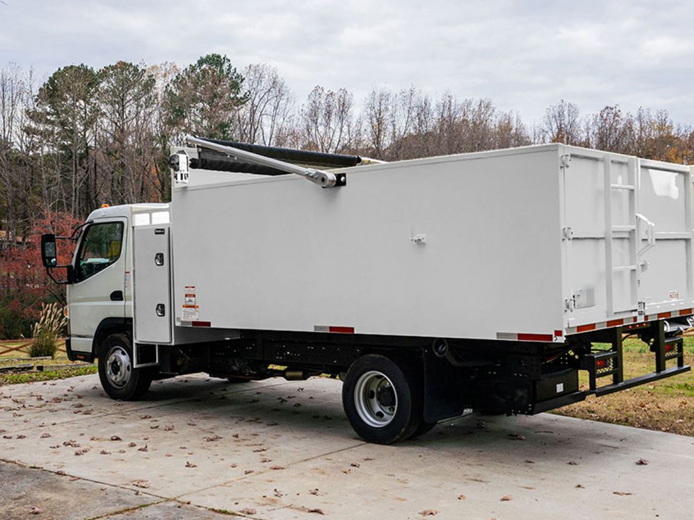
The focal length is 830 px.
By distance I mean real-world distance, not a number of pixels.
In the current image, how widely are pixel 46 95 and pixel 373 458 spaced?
1833 inches

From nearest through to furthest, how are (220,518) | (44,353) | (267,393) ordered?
(220,518), (267,393), (44,353)

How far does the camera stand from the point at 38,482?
7.41m

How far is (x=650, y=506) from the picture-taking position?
6223 mm

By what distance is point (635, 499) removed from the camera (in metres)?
6.42

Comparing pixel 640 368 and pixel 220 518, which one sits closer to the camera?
pixel 220 518

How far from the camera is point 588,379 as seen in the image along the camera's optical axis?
831cm

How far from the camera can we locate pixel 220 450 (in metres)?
8.65

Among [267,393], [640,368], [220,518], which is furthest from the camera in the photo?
[267,393]

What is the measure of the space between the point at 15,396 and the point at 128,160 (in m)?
35.7

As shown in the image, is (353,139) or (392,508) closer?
(392,508)

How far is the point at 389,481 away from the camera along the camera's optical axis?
716 cm

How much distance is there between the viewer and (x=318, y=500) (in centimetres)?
664

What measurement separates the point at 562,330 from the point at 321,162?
4.79 m

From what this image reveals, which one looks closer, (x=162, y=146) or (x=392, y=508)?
(x=392, y=508)

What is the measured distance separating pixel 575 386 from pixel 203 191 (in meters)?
5.03

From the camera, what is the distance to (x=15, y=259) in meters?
43.6

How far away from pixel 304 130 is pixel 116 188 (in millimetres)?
11325

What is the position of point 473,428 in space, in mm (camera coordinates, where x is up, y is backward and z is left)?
(-1941, -9495, -1465)

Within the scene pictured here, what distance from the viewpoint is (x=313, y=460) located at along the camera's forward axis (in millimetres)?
8056

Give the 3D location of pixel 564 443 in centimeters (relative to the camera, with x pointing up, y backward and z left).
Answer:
(-192, -856, -227)

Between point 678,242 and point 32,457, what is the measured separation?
23.5ft

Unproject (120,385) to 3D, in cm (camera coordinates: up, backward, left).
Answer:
(-178, -1196, 322)
